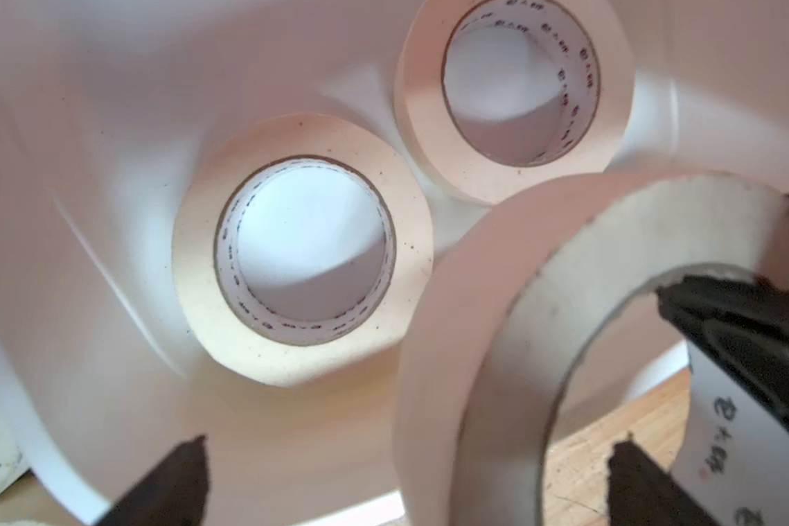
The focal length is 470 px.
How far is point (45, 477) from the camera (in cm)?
13.6
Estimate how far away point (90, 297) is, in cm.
17.7
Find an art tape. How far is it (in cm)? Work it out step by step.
Pixel: (278, 349)
Endpoints: (177, 293), (424, 197)
Span in pixels = √((424 − 177)² + (293 − 197)²) = 265 px
Physical span ≈ 10.2 cm
Depth = focal length × physical span ÷ span in pixels = 470 × 10.2 ÷ 265 = 18.1 cm
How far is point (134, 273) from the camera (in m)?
0.203
